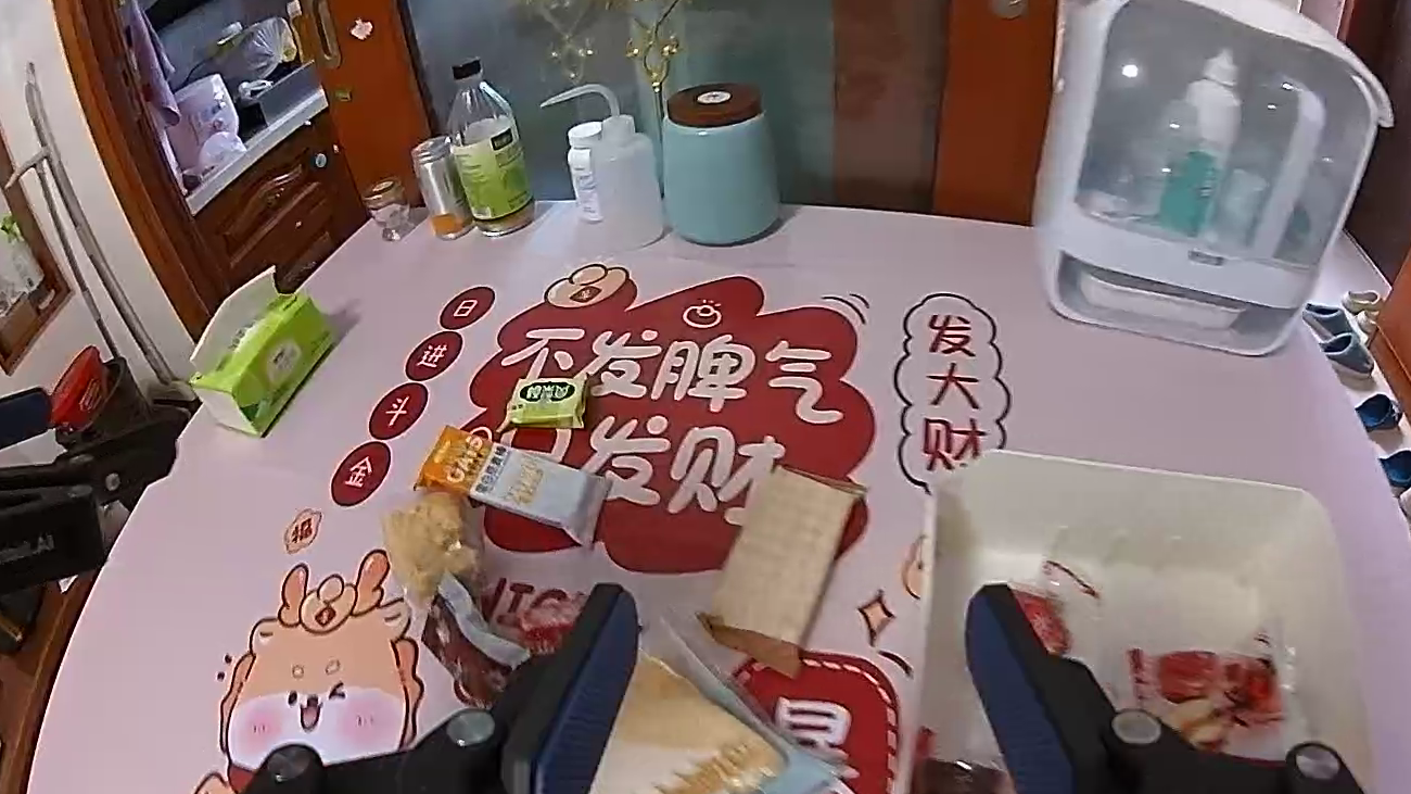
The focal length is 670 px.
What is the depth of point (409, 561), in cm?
34.5
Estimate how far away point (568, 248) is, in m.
0.612
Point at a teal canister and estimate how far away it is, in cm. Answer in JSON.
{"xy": [720, 165], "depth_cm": 53.9}
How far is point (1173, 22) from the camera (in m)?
0.347
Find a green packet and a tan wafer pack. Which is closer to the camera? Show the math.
Green packet: pixel (548, 400), depth ~ 44.9 cm
Tan wafer pack: pixel (783, 556), depth ~ 36.8 cm
Compare the depths: 36.8 < 44.9
Closer to the camera: tan wafer pack
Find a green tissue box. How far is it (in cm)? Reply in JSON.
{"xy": [262, 358], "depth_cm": 43.7}
